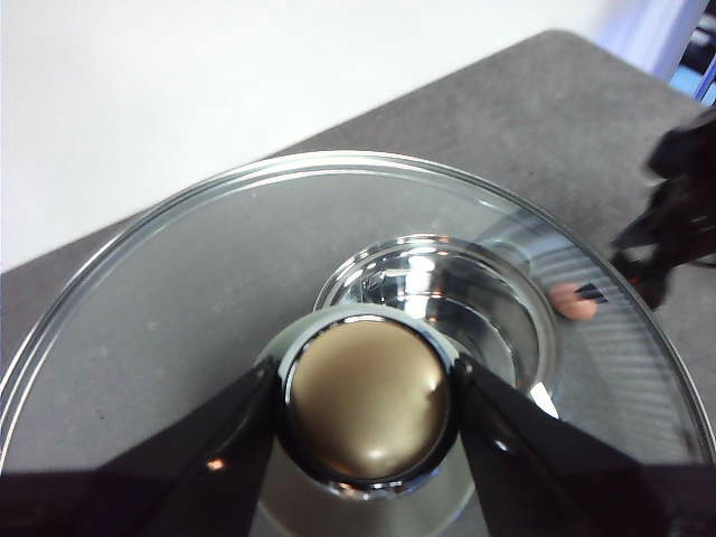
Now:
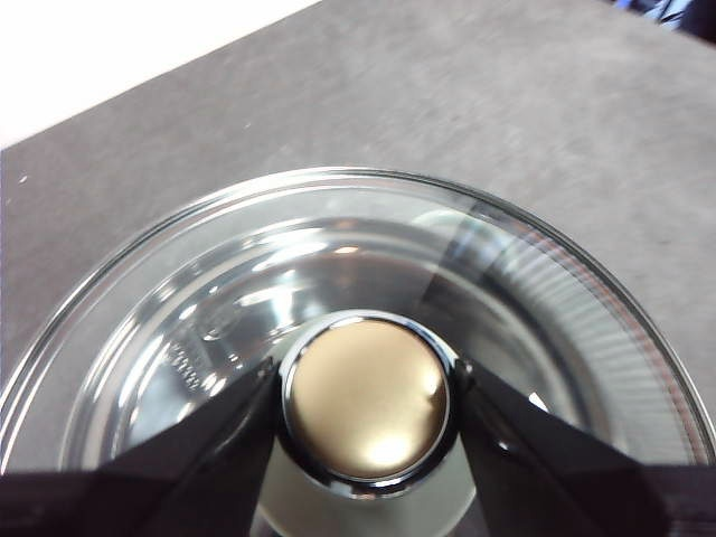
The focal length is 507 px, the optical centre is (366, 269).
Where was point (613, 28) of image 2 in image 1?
[673, 111]
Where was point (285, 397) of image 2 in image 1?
moved
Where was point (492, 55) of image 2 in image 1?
[569, 127]
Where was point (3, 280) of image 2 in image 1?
[243, 247]
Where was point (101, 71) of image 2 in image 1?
[300, 123]
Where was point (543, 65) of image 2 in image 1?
[607, 138]
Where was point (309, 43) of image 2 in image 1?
[434, 108]
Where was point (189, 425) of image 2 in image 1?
on the gripper
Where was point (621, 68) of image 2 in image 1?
hidden
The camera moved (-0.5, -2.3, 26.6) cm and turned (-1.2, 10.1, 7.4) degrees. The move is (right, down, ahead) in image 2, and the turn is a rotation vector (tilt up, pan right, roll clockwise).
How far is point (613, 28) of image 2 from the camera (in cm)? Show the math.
In image 1: (673, 111)
Lens distortion: small
Without the rotation = (673, 111) rotated by (1.2, -10.1, -7.4) degrees = (542, 82)
Shift in x = 542 - 613 = -71 px
Pixels from centre = 542 - 366 = 176 px
Depth = (focal length * move right - pixels from centre * move ahead) / shift = (507 * (-0.5) - 176 * 26.6) / (-71) = (-253.5 - 4681.6) / (-71) = -4935.1 / (-71) = 69.5 cm
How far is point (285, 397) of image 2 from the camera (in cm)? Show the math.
In image 1: it moved, so can't triangulate
Depth by eye ≈ 11.5 cm
